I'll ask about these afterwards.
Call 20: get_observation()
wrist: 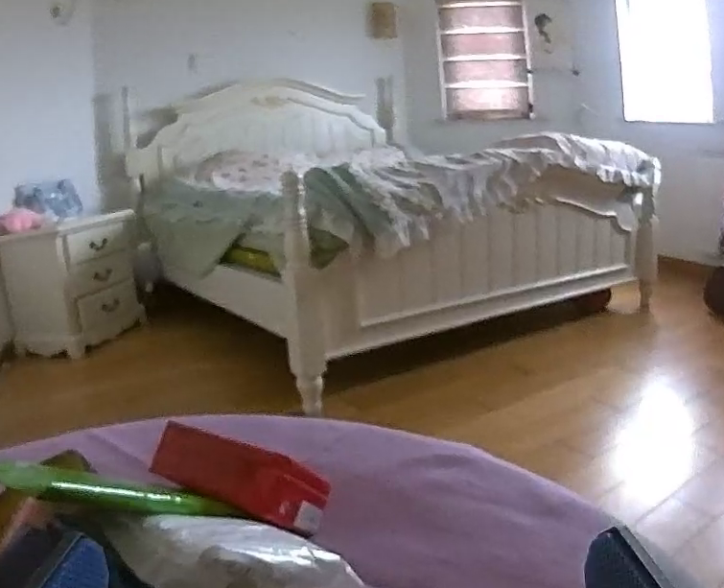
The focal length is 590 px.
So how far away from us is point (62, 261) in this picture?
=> 2.45 meters
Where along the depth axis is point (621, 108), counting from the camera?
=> 3.73 meters
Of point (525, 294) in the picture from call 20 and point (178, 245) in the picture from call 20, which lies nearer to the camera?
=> Point (525, 294) in the picture from call 20
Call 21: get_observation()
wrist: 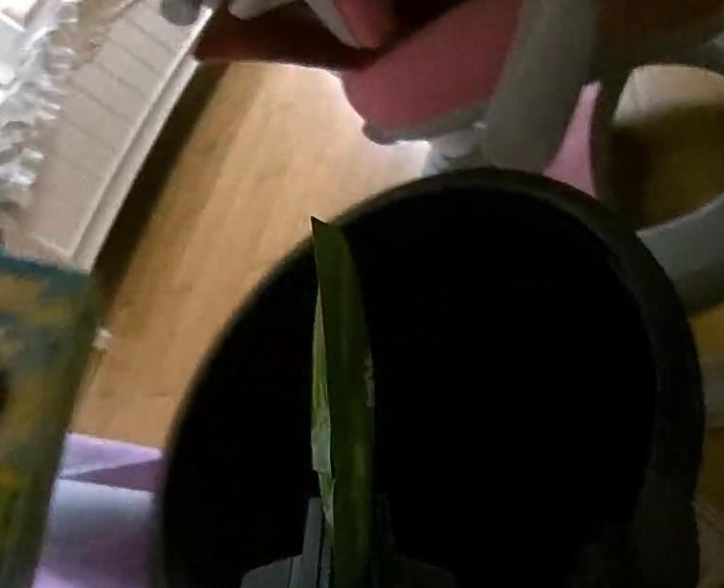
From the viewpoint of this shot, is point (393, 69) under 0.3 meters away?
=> No
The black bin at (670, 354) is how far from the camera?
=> 0.19 meters
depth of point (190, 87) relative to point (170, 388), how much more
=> 1.23 meters
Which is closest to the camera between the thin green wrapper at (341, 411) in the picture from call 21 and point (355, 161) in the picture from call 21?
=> The thin green wrapper at (341, 411) in the picture from call 21
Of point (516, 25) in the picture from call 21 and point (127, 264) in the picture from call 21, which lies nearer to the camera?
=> Point (516, 25) in the picture from call 21
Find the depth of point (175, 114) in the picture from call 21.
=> 2.55 meters
